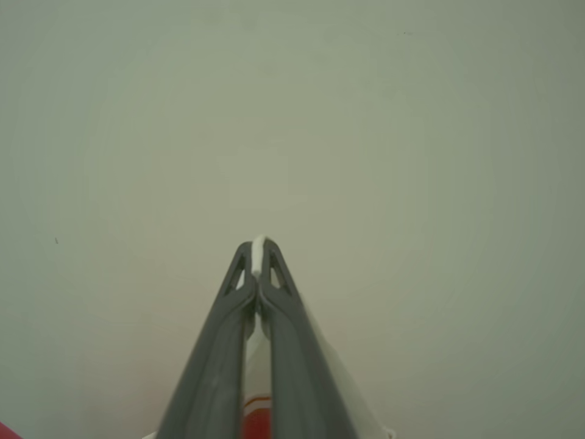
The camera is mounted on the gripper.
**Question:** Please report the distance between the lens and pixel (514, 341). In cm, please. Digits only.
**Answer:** 26.6

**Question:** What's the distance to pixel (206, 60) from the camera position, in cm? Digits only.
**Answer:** 41.6

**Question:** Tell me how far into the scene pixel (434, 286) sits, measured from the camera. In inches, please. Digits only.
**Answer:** 14.1

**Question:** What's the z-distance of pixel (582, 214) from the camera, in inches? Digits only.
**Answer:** 10.5

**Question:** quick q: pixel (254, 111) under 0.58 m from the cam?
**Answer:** Yes.

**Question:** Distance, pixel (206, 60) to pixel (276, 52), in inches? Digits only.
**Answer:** 3.9

